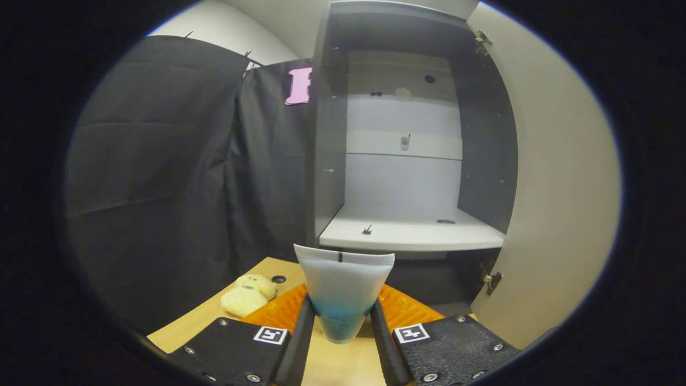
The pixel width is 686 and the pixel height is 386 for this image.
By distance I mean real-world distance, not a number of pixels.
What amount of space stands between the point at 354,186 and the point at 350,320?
0.467 m

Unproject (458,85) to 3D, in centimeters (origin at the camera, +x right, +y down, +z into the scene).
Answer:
(37.4, -40.8, 44.2)

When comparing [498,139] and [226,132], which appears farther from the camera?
[226,132]

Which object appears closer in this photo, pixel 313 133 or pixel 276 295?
pixel 313 133

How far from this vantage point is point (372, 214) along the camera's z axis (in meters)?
0.430

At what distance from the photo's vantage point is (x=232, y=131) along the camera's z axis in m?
0.876

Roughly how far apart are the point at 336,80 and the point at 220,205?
84.5 cm

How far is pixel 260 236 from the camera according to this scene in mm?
877

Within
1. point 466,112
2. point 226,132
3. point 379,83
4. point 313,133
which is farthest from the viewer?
point 226,132

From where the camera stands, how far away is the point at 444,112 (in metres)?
0.491

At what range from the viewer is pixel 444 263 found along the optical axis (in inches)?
19.29

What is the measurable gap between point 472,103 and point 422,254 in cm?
53.7

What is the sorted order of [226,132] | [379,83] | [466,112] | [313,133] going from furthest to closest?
[226,132]
[379,83]
[466,112]
[313,133]

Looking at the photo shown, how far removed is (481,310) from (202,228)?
41.99 inches

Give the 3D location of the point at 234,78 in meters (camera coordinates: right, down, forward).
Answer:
(-0.658, -0.807, 0.817)

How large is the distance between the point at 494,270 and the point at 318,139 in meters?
0.408

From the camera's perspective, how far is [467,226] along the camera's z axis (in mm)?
332

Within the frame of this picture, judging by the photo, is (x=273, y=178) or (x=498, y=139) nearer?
(x=498, y=139)

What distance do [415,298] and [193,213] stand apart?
36.74 inches

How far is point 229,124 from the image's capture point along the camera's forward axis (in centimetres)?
86.4

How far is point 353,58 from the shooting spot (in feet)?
1.655

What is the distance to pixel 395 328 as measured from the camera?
0.067 m

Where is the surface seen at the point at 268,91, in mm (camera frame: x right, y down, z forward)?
(-418, -662, 880)
